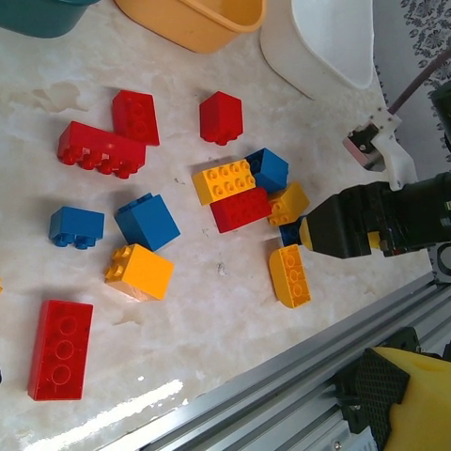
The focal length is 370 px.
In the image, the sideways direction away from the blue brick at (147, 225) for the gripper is right.
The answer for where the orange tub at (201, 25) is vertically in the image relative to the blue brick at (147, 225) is up.
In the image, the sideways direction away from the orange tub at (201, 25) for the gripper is left.
